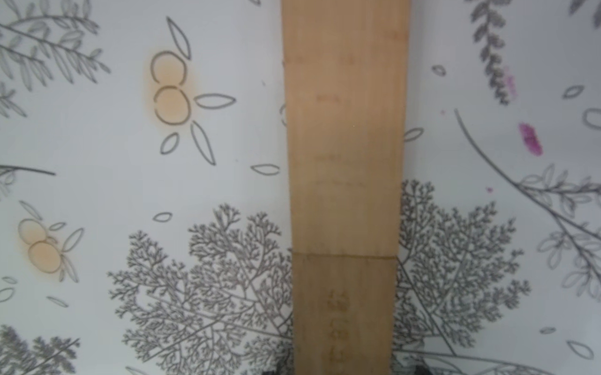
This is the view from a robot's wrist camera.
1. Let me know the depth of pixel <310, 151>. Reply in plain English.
Pixel <310, 151> appears at a camera distance of 2.7 inches.
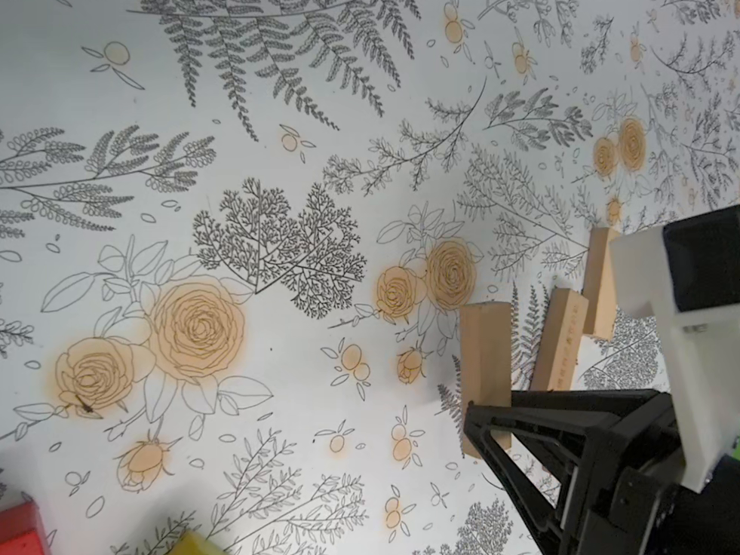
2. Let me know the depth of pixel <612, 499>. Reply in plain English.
Pixel <612, 499> appears at a camera distance of 7.2 inches.
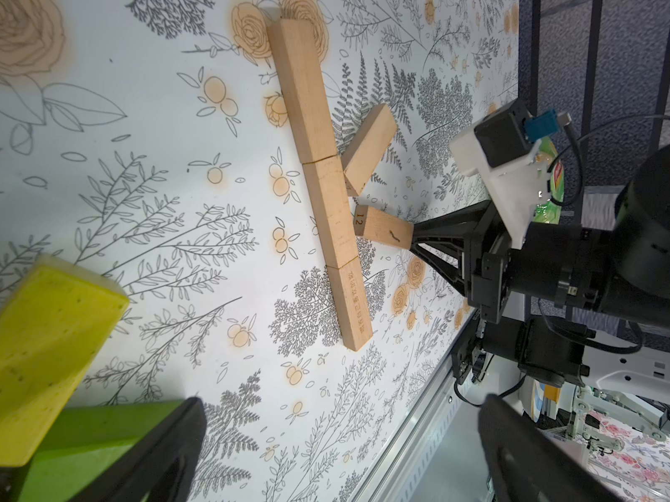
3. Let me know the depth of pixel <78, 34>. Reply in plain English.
Pixel <78, 34> appears at a camera distance of 4.5 inches.
